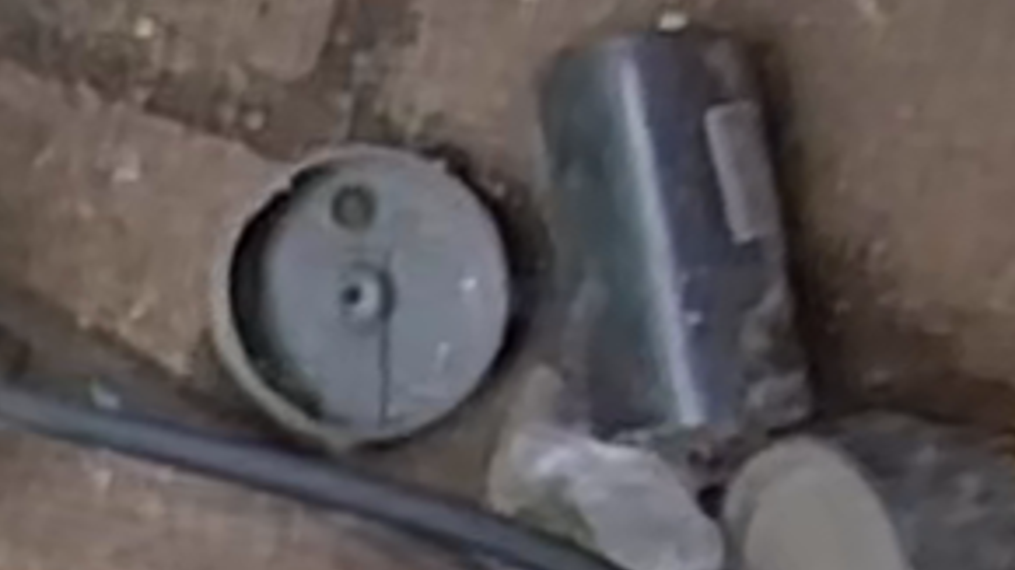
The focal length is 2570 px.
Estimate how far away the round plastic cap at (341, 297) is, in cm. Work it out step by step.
Opposite edges: (355, 143), (355, 450)
Physical size ≈ 5.8 cm
Apparent size = 450 - 143 = 307 px
Distance = focal length · physical size / apparent size = 2570 · 5.8 / 307 = 48.6 cm
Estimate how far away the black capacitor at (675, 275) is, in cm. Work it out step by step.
Opposite edges: (634, 30), (698, 471)
Physical size ≈ 8.4 cm
Apparent size = √((698 - 634)² + (471 - 30)²) = 446 px
Distance = focal length · physical size / apparent size = 2570 · 8.4 / 446 = 48.4 cm
